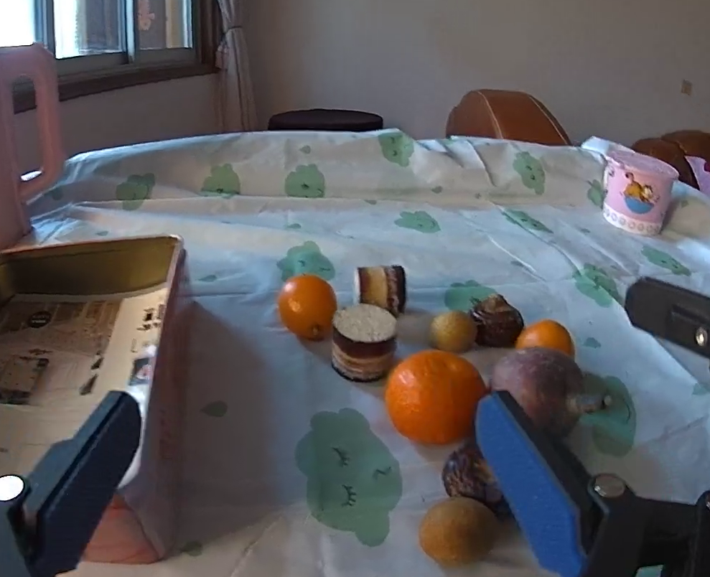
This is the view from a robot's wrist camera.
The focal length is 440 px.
[request] How far does the point at (x=363, y=512) lie from the point of view of this shot? Answer in a sentence.
[reply] The image puts the point at (x=363, y=512) at a depth of 15.7 cm.
[request] Give me the range from the camera to the point at (x=498, y=80). Answer in a sentence.
[reply] The point at (x=498, y=80) sits 226.6 cm from the camera.
[request] In this picture, how far from the camera is the point at (x=179, y=195)? Answer in a sentence.
[reply] Seen from the camera, the point at (x=179, y=195) lies at a depth of 42.6 cm.
[request] Which is the closer of the two, the point at (x=160, y=118) or the point at (x=428, y=519)? Answer in a sentence.
[reply] Measured from the camera, the closer of the point at (x=160, y=118) and the point at (x=428, y=519) is the point at (x=428, y=519).
